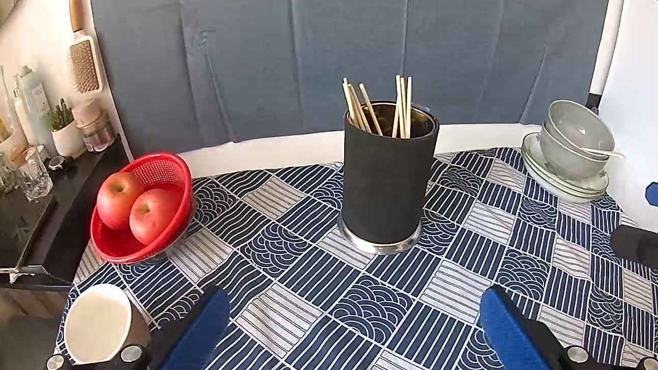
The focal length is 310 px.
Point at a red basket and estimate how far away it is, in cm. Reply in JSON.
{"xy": [166, 171], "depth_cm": 41.3}
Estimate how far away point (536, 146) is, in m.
0.575
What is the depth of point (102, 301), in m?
0.245
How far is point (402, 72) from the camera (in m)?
0.569
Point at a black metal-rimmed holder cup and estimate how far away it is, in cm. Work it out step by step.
Pixel: (386, 174)
Edge pixels: (343, 171), (426, 185)
Apparent span = sqrt((426 - 343)^2 + (185 - 171)^2) = 84 px
True span ≈ 9.8 cm
Depth = focal length * true span / apparent span = 310 * 9.8 / 84 = 36.2 cm
